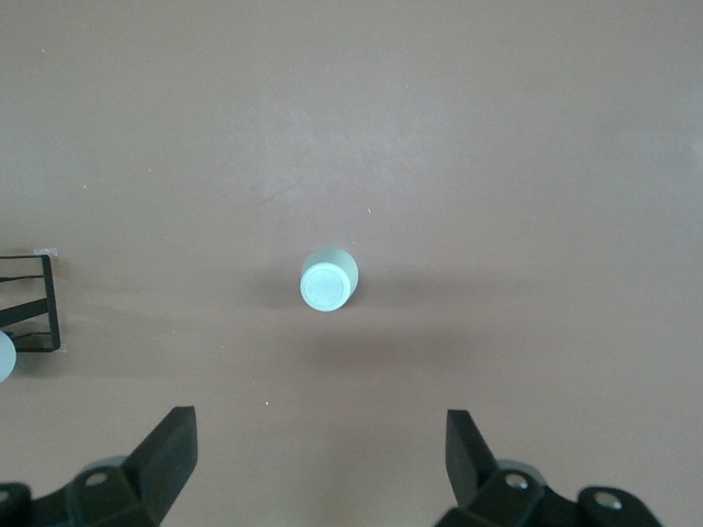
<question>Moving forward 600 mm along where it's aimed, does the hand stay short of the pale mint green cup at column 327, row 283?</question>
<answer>nope</answer>
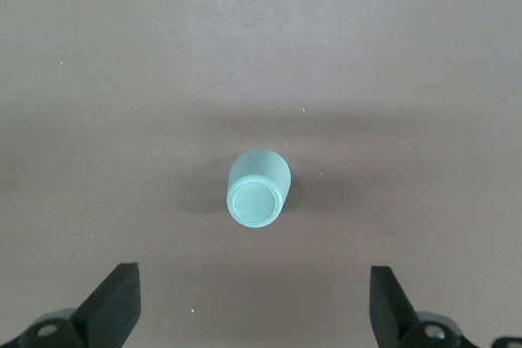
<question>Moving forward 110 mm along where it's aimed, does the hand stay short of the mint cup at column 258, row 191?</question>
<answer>yep</answer>
